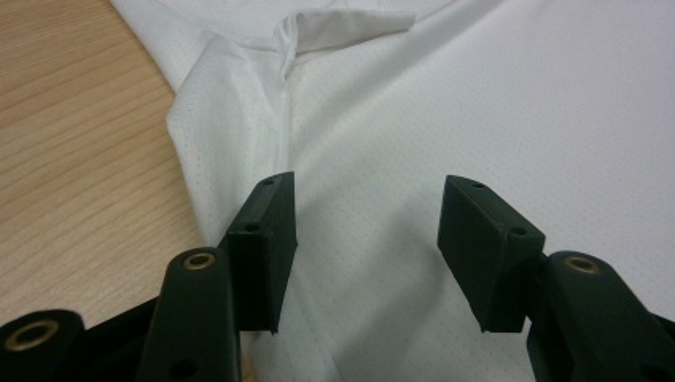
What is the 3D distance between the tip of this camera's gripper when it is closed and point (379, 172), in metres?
0.020

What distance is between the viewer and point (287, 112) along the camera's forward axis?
0.120m

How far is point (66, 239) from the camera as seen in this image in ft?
0.337

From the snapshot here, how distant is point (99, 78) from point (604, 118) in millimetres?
213

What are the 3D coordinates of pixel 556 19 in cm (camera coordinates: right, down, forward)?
(11.9, -9.3, 18.6)

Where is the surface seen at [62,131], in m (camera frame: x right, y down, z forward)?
(-0.097, -0.021, 0.121)

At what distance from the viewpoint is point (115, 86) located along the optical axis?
0.133 meters

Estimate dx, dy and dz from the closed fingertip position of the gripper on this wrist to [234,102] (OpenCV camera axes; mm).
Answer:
(-44, -37, 1)

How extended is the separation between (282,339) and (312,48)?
0.378ft

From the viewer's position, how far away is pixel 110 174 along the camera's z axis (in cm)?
11.5

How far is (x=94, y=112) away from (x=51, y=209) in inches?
1.56

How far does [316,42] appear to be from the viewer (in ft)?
0.480

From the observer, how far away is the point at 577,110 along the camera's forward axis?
15.3cm

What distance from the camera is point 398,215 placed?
0.375 ft

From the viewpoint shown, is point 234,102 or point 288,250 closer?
point 288,250

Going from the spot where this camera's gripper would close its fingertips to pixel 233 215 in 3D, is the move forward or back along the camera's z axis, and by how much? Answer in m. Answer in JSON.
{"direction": "back", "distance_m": 0.018}

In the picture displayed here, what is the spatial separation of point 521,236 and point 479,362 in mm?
50

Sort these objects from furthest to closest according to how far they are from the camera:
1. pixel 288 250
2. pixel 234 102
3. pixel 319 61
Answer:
pixel 319 61 → pixel 234 102 → pixel 288 250

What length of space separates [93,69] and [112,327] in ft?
0.392

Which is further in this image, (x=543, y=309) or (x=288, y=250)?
(x=288, y=250)

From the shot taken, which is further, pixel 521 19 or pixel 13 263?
pixel 521 19

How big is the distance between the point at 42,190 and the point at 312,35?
0.111 meters

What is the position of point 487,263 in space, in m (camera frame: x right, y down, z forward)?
(0.032, 0.016, 0.074)

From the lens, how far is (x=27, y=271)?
98 mm

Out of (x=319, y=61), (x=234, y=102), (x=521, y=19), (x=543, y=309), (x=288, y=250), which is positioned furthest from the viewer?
(x=521, y=19)

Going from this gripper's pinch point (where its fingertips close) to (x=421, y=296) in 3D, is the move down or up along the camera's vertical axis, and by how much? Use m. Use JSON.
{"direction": "down", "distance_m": 0.024}

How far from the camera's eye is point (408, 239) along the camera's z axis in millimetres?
106
